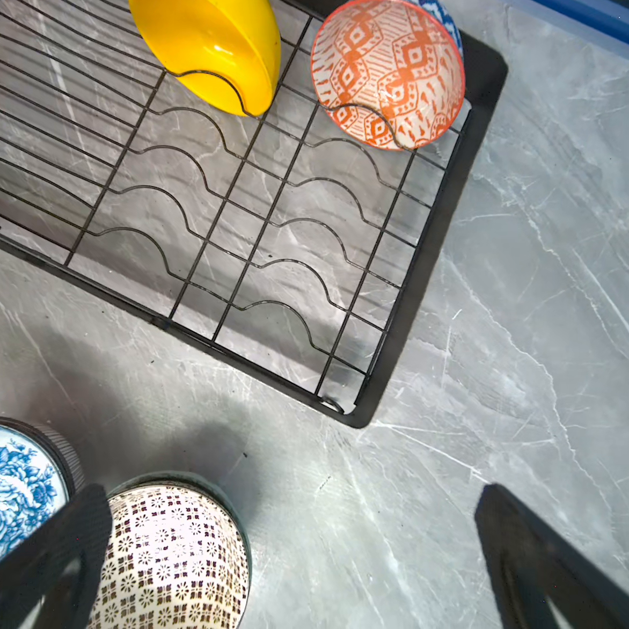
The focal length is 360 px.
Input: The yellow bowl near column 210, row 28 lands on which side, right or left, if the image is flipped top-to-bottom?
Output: Left.
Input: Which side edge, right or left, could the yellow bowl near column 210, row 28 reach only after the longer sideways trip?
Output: Right.
